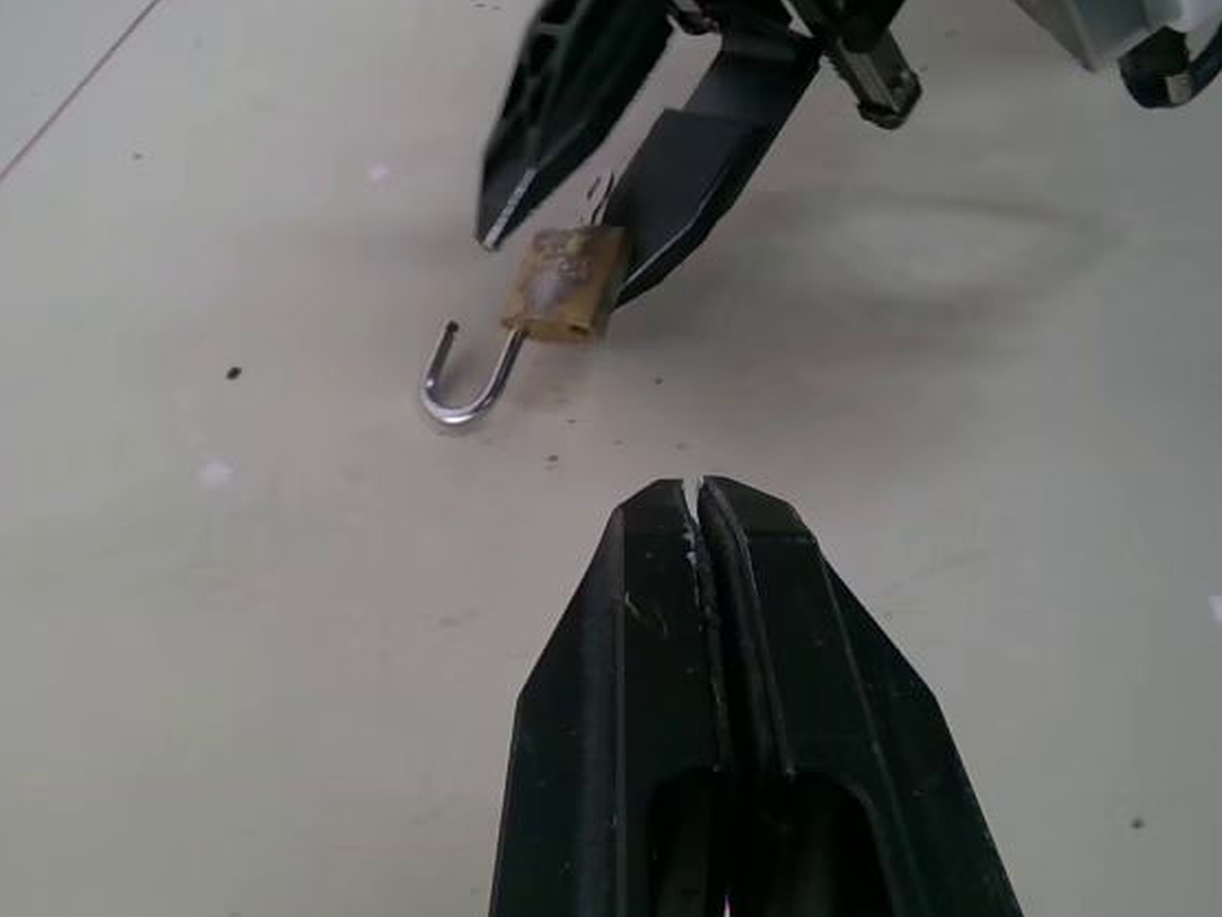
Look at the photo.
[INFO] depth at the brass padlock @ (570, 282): 0.169 meters.
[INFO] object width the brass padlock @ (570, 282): 0.020 meters.
